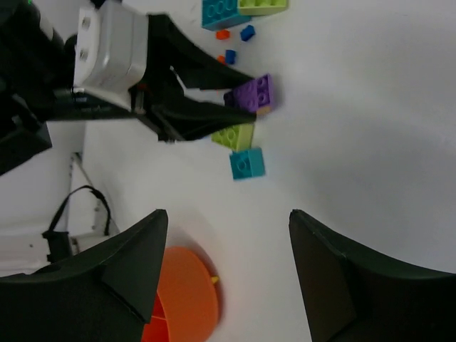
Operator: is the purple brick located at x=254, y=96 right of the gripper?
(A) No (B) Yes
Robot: B
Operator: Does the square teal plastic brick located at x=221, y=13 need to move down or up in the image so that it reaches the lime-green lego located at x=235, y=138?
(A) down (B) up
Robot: A
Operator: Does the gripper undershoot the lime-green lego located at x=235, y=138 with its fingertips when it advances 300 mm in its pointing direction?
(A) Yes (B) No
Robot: B
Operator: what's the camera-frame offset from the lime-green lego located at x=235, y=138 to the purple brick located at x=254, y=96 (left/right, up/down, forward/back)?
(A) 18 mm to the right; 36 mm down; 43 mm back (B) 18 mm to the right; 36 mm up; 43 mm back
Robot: B
